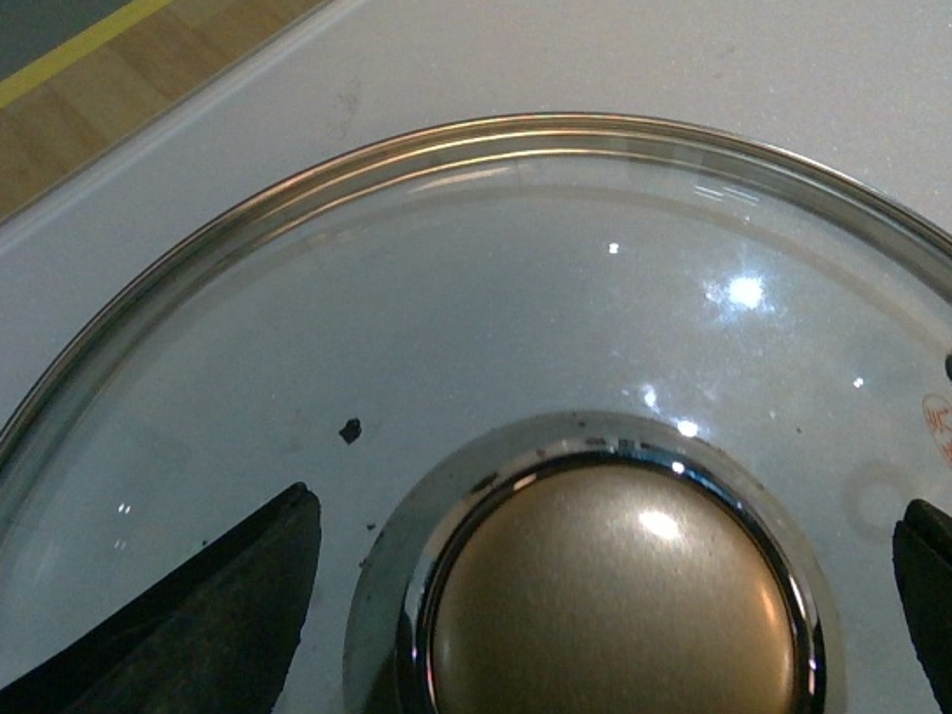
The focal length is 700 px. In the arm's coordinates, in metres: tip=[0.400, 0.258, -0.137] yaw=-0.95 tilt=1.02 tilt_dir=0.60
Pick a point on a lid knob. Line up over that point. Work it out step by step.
Lid knob: at (620, 631)
Spot straight below the gripper: (600, 514)
Gap right in the picture ~ -0.001 m
Gap up in the picture ~ -0.019 m
Picture right, in the arm's axes = (cos(yaw), sin(yaw)) = (cos(-0.95), sin(-0.95)) = (0.582, -0.813)
Picture up, in the arm's axes = (-sin(yaw), cos(yaw)) = (0.813, 0.582)
Move = gap right * picture right + gap up * picture up = -0.001 * (0.582, -0.813) + (-0.019) * (0.813, 0.582) = (-0.016, -0.010) m
New position = tip + move = (0.400, 0.258) + (-0.016, -0.010) = (0.384, 0.248) m
Length of the move = sqrt((-0.016)**2 + (-0.010)**2) = 0.019 m
Lined up already (within 0.02 m)? 0.019 < 0.02, so yes
